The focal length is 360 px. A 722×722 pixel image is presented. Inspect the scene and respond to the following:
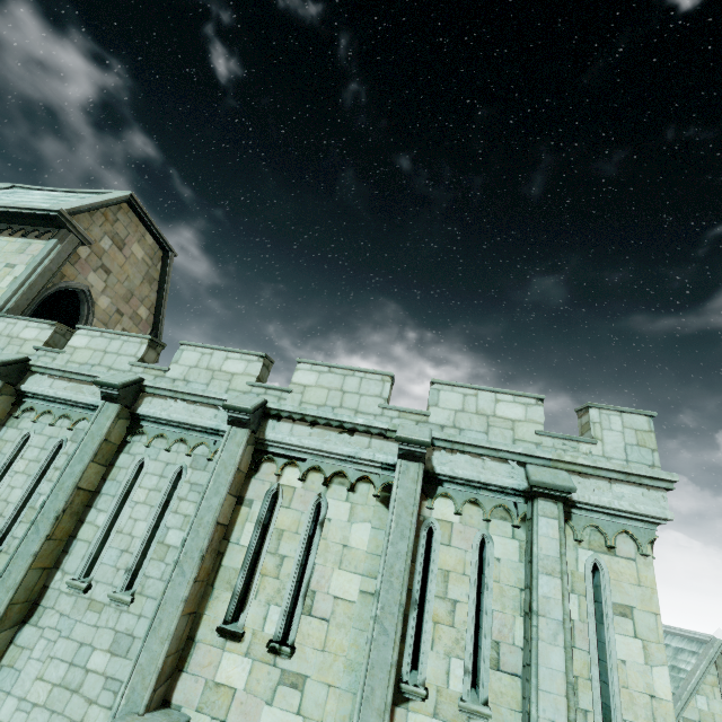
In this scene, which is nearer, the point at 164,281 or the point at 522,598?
the point at 522,598

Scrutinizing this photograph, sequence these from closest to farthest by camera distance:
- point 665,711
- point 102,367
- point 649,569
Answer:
point 665,711 < point 649,569 < point 102,367

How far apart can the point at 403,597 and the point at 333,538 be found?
169cm

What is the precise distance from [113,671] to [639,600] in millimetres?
9022

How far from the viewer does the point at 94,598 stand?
6.83 m

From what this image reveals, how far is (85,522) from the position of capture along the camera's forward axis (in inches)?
297

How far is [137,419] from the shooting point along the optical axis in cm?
852

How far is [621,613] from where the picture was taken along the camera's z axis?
600cm

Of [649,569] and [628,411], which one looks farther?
[628,411]

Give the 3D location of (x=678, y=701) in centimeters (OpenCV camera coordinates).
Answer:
(1605, 1719, 1825)

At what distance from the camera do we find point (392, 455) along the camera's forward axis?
741cm

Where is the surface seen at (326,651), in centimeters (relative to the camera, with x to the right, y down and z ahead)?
(-58, 493, 612)

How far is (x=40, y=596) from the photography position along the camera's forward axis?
22.7 feet

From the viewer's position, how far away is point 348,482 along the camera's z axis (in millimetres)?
7465

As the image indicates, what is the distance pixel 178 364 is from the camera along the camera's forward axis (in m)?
9.02

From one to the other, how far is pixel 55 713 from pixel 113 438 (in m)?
4.66

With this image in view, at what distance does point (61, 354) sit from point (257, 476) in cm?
655

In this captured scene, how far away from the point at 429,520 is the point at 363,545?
1334 millimetres

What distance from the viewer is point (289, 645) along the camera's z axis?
6172mm

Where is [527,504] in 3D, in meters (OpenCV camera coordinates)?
(3.16, 2.73, 6.86)

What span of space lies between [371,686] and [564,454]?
5.10 m

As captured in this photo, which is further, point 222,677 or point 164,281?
point 164,281

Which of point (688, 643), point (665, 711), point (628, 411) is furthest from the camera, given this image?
point (688, 643)
